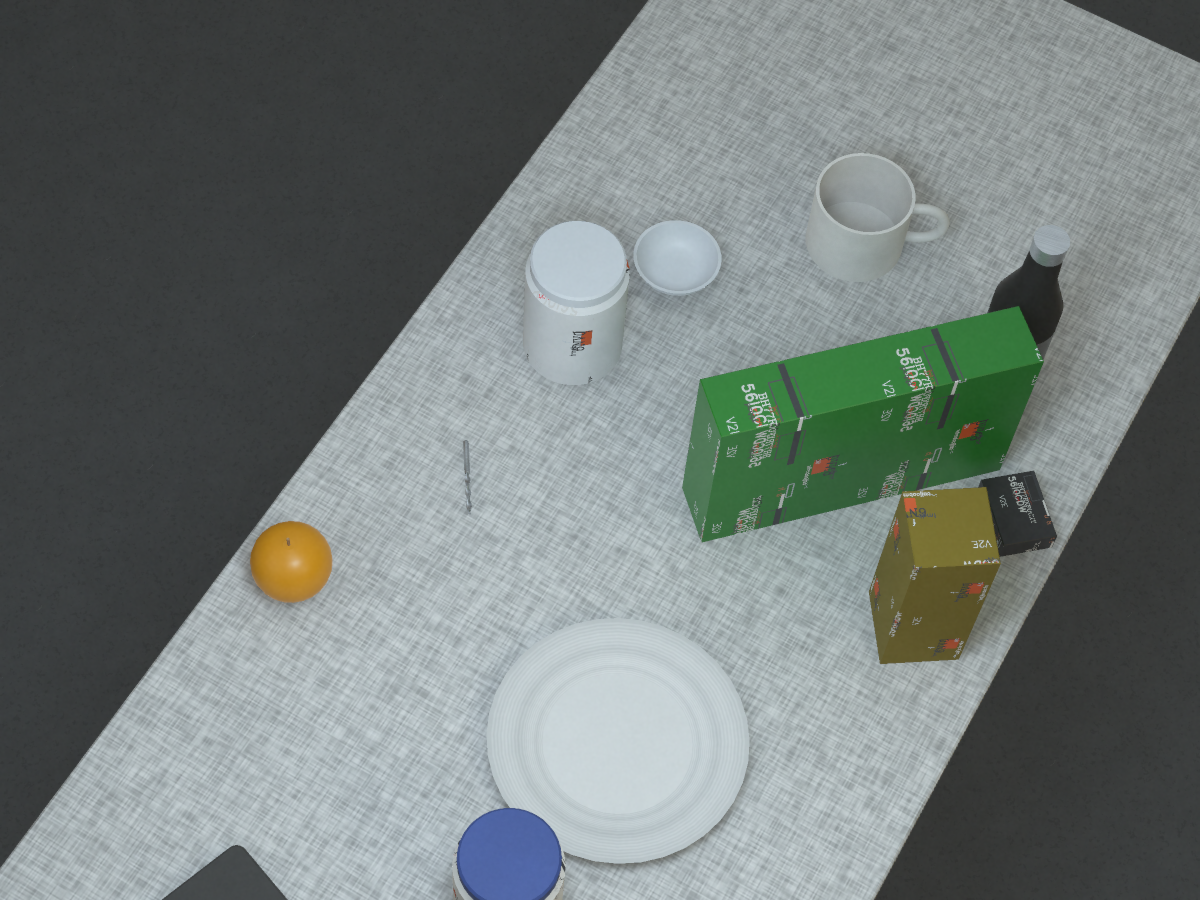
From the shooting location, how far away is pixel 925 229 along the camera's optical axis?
2.200 m

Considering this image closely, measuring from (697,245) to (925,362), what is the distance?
0.333m

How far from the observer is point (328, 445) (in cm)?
205.5

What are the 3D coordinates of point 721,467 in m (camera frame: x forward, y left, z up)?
(1.911, -0.099, -0.014)

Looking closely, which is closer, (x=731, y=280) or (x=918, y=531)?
(x=918, y=531)

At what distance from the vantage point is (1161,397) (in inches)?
115.37

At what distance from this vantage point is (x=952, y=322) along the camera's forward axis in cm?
192.8

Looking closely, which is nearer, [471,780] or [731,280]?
[471,780]

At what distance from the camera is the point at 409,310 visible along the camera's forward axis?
2940 millimetres

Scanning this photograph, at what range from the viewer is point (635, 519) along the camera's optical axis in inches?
80.07

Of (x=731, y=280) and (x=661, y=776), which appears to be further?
(x=731, y=280)

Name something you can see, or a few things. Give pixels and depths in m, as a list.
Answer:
- plate (619,739): 1.928 m

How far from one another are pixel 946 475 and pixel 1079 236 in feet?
1.014

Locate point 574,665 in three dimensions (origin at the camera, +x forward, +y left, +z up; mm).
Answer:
(1953, 21, -180)

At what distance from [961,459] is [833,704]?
0.248 m

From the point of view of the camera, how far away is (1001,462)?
6.763 feet

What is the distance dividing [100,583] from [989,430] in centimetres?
118.9

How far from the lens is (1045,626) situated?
9.074 feet
